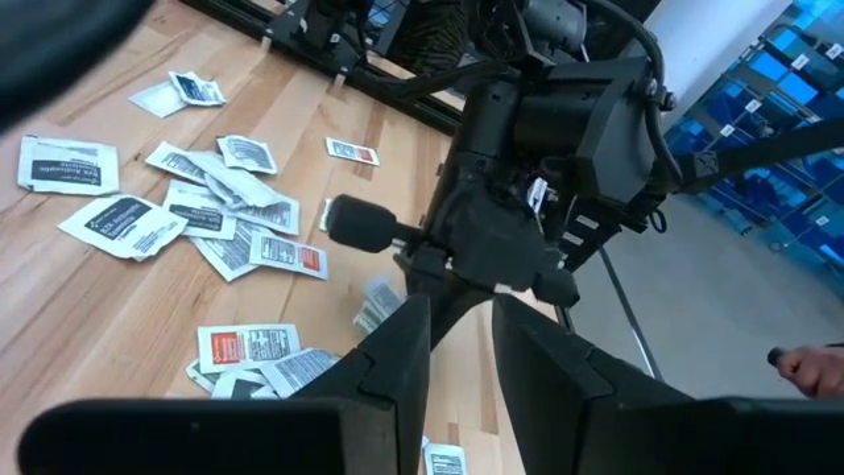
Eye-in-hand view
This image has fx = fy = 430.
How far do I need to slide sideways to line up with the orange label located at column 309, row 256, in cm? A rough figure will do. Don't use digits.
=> Ten centimetres left.
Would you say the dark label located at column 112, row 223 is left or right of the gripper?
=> Left.
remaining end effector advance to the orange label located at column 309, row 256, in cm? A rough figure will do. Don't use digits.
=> Twenty-two centimetres.
